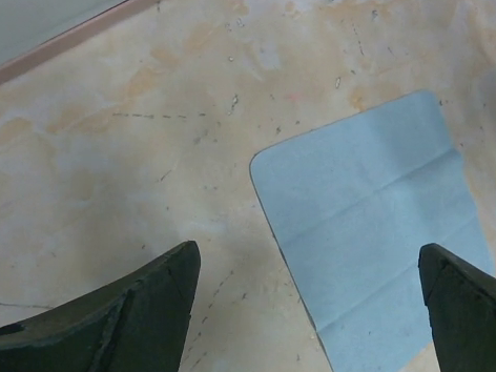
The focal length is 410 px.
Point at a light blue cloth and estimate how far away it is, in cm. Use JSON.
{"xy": [366, 189], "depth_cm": 22.4}
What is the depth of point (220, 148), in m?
0.184
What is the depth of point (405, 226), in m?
0.236
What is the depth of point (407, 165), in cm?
24.0
